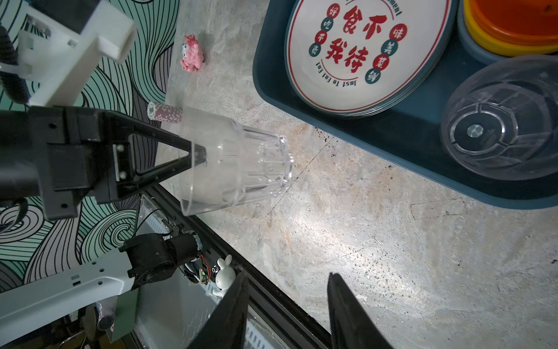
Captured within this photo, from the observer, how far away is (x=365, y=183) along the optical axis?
28.5cm

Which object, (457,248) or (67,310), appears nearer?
(457,248)

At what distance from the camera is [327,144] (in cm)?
31.2

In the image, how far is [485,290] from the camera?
22.3 cm

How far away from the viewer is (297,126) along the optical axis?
338 millimetres

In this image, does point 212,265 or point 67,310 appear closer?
point 67,310

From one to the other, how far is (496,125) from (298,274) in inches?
12.93

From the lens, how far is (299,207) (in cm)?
34.3

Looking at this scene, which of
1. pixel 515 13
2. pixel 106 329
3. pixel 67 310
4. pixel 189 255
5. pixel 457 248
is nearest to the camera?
pixel 515 13

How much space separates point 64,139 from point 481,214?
374 mm

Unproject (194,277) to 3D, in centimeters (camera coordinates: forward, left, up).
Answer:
(49.3, 23.3, -24.9)

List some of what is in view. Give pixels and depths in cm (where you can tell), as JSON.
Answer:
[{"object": "pink figurine", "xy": [192, 56], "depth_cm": 42.2}, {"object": "clear glass tumbler", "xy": [501, 121]}]

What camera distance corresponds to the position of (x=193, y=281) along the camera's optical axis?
0.498 m

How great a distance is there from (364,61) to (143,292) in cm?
86.5

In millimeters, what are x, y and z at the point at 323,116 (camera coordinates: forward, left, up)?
(266, -49, 69)

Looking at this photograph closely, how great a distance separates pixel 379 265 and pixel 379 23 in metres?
0.298

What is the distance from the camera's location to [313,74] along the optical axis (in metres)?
0.286

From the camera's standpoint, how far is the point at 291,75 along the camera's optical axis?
0.948 ft
